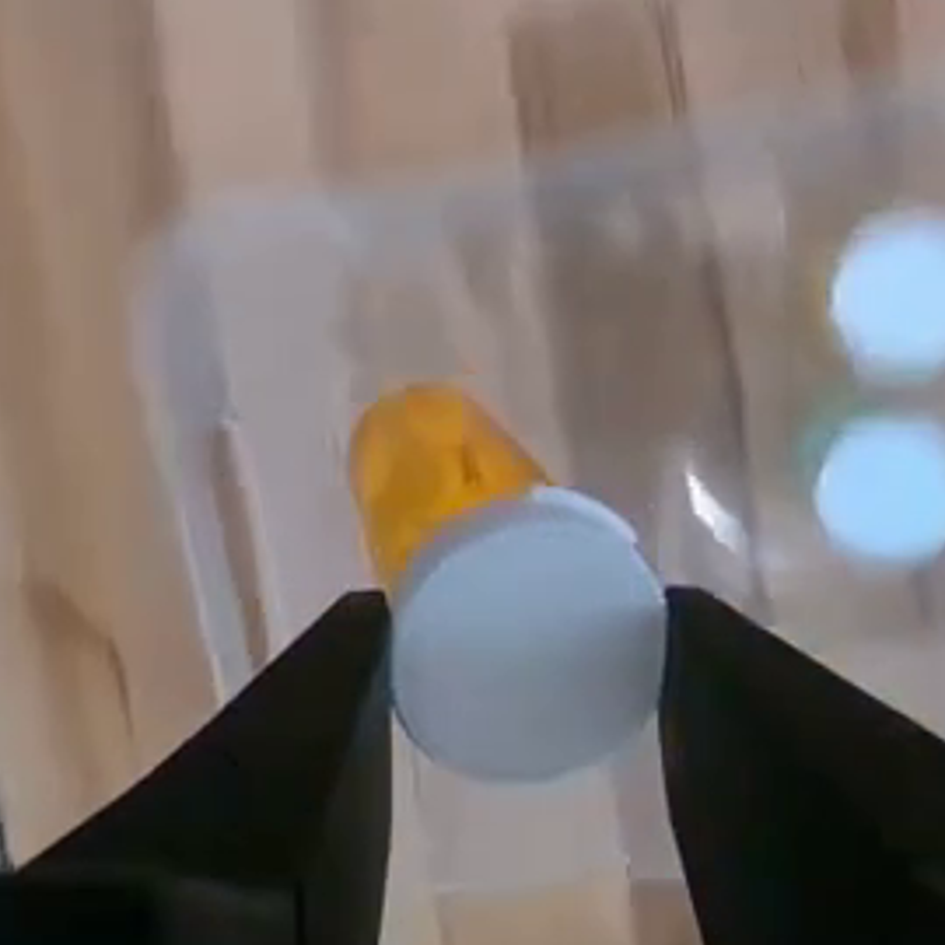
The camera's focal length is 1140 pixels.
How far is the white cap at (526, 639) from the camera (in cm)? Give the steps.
Physical size ≈ 2.6 cm
Edges: (526, 498), (526, 778)
Apparent size = 778 - 498 = 280 px
Distance = focal length × physical size / apparent size = 1140 × 2.6 / 280 = 10.6 cm
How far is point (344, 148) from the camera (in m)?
0.286
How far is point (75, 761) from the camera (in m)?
0.332
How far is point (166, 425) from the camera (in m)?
0.308
